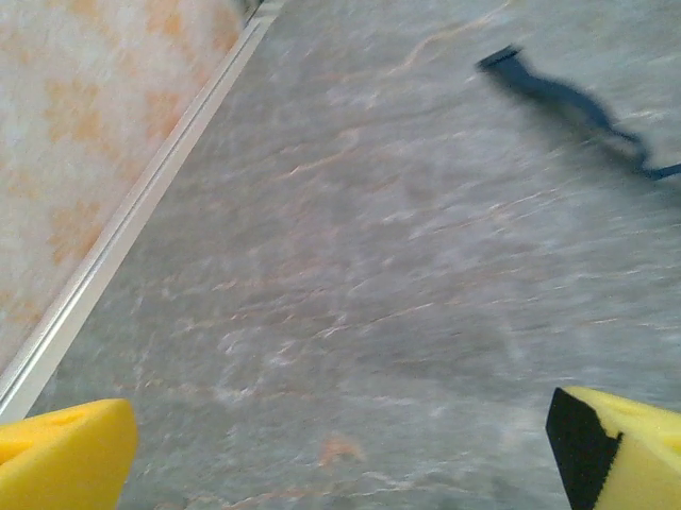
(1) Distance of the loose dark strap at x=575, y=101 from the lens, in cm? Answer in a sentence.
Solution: The loose dark strap at x=575, y=101 has a depth from the camera of 23.9 cm.
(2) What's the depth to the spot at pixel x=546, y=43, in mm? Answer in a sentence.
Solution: The spot at pixel x=546, y=43 appears at a camera distance of 288 mm.
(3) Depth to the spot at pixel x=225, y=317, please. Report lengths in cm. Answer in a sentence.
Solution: The z-distance from the camera to the spot at pixel x=225, y=317 is 22.8 cm.
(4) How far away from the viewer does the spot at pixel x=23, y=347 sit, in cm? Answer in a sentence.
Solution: The range from the camera to the spot at pixel x=23, y=347 is 27.0 cm.
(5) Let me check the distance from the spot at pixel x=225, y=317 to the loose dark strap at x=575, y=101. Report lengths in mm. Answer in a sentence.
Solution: The segment joining the spot at pixel x=225, y=317 and the loose dark strap at x=575, y=101 has a length of 234 mm.
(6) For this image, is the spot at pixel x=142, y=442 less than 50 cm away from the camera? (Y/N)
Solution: Y
